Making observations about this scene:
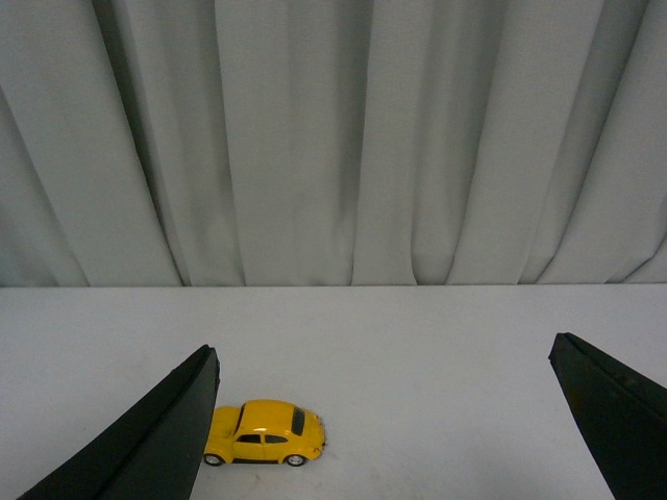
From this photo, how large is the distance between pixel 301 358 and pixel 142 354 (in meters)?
0.179

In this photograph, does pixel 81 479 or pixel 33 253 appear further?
pixel 33 253

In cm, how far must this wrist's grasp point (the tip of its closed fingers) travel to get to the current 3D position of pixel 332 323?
40.9

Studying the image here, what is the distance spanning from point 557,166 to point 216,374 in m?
0.463

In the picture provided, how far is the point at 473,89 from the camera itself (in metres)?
0.412

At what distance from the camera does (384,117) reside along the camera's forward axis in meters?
0.403

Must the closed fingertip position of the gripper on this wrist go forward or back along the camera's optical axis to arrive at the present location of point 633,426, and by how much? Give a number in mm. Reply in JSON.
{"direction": "back", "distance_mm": 25}

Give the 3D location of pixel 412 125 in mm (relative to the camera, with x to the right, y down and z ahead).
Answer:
(77, -128, 408)

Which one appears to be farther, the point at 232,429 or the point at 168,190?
the point at 168,190

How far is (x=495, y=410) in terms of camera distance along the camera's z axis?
392 mm

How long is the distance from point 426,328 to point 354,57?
307mm

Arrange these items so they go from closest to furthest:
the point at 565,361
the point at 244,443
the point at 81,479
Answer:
1. the point at 81,479
2. the point at 565,361
3. the point at 244,443

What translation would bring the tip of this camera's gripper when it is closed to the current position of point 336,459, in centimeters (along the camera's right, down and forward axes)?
(-0.6, 15.2, 25.2)

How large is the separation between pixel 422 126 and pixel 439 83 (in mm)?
42

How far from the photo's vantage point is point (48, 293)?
1.839ft

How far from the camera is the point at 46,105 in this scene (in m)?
0.412

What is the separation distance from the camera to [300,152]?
442 millimetres

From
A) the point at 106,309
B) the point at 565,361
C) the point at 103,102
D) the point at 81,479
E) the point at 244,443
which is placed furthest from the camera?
the point at 106,309

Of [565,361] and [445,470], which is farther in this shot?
[445,470]

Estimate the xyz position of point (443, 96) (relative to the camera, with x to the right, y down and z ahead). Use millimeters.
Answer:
(108, -157, 409)

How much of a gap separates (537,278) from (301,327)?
1.063ft

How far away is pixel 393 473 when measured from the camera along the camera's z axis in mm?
341

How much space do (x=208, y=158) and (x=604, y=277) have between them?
522 millimetres

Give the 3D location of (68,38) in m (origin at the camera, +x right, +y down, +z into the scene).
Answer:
(-0.244, -0.199, 0.377)

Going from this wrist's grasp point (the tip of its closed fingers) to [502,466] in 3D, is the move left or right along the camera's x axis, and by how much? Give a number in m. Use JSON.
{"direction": "right", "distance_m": 0.133}

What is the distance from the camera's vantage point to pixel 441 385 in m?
0.419

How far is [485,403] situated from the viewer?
0.400 metres
